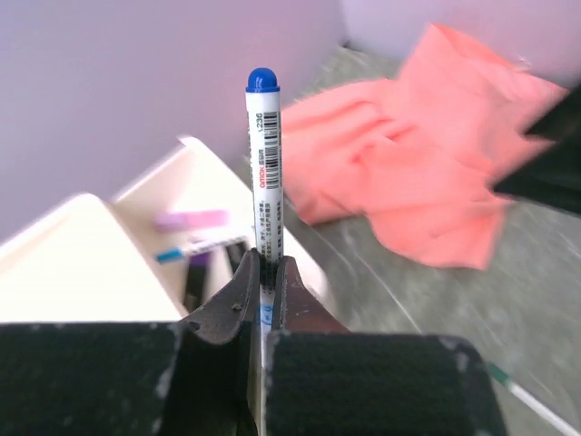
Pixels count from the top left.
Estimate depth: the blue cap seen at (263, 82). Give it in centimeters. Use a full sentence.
In camera coordinates, the blue cap seen at (263, 82) has a depth of 10.2 centimetres.
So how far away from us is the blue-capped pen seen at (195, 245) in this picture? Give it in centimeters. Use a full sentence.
From the viewpoint of this photo, the blue-capped pen seen at (195, 245) is 40.8 centimetres away.
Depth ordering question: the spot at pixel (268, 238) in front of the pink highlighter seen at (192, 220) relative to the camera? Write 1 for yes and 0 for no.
1
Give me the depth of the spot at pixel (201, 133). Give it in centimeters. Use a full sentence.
Along the camera's viewing axis, the spot at pixel (201, 133) is 59.7 centimetres out.
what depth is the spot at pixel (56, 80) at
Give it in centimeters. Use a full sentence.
The range from the camera to the spot at pixel (56, 80) is 40.1 centimetres.
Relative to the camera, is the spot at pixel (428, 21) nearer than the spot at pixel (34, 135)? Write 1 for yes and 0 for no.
0
